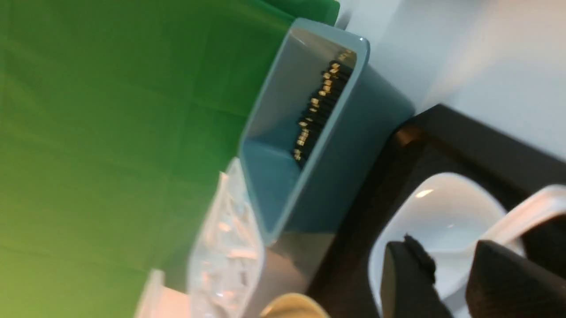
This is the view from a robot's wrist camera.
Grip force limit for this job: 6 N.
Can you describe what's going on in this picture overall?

A tilted close-up view shows a blue-grey bin holding a row of dark items with yellowish markings, next to something black with a smooth white object in front of it. Dark gripper fingers poke in at the bottom edge, near the white object. A bright green backdrop fills the left side, and a pale surface shows at the upper right.

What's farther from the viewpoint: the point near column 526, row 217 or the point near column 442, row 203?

Between the point near column 526, row 217 and the point near column 442, row 203, the one lying at greater depth is the point near column 442, row 203.

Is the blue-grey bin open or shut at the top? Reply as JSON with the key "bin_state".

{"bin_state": "open"}

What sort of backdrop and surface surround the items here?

The items sit by a pale, smooth surface, with a bright green sheet or screen behind them.

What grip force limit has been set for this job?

6 N

